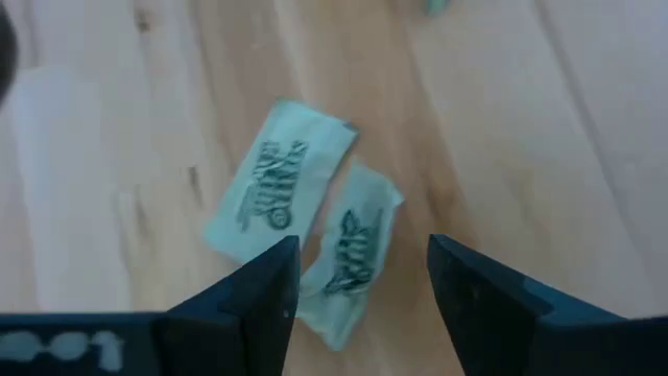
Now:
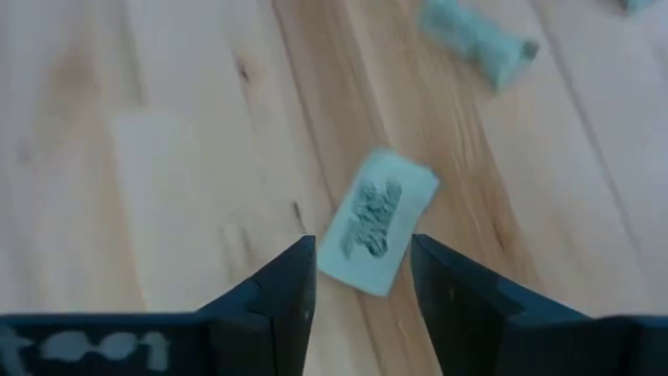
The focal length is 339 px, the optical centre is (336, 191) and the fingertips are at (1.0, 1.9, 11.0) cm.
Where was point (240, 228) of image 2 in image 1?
[134, 201]
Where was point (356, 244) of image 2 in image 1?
[253, 214]
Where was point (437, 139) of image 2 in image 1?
[357, 81]
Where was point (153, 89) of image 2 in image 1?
[50, 47]
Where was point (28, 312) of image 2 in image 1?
out of view
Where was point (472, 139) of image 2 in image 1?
[401, 77]
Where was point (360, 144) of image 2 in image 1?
[267, 95]
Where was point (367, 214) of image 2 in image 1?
[268, 179]
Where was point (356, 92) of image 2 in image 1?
[264, 33]
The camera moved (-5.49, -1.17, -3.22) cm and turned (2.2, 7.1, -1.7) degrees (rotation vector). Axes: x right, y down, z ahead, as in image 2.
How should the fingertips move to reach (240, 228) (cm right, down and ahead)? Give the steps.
Same point in image 1: (134, 201)
Lens distortion: small
Without the rotation = (134, 201) rotated by (-2.2, -7.1, 1.7) degrees = (71, 208)
Parallax in x = 71 - 240 = -169 px
Pixels from centre = 71 - 336 = -265 px
Depth = (focal length × move right - pixels from centre × move ahead) / parallax = (339 × (-5.49) - (-265) × (-3.22)) / (-169) = (-1861.11 - 853.3) / (-169) = -2714.41 / (-169) = 16.1 cm
Right of the camera = (x - centre x) × depth / focal length = (240 - 336) × 16.1 / 339 = -4.6 cm
Down from the camera = (y - centre y) × depth / focal length = (228 - 191) × 16.1 / 339 = 1.8 cm
Offset = (right, down, depth) - fingertips = (-4.6, 1.8, 16.1) - (1.0, 1.9, 11.0) = (-5.6, -0.1, 5.1) cm
Between the fingers? no
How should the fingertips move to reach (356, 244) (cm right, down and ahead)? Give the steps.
Same point in image 1: (253, 214)
Lens distortion: small
Without the rotation = (253, 214) rotated by (-2.2, -7.1, 1.7) degrees = (206, 225)
Parallax in x = 206 - 356 = -150 px
Pixels from centre = 206 - 336 = -130 px
Depth = (focal length × move right - pixels from centre × move ahead) / parallax = (339 × (-5.49) - (-130) × (-3.22)) / (-150) = (-1861.11 - 418.6) / (-150) = -2279.71 / (-150) = 15.2 cm
Right of the camera = (x - centre x) × depth / focal length = (356 - 336) × 15.2 / 339 = 0.9 cm
Down from the camera = (y - centre y) × depth / focal length = (244 - 191) × 15.2 / 339 = 2.4 cm
Offset = (right, down, depth) - fingertips = (0.9, 2.4, 15.2) - (1.0, 1.9, 11.0) = (-0.1, 0.5, 4.2) cm
Between the fingers? no
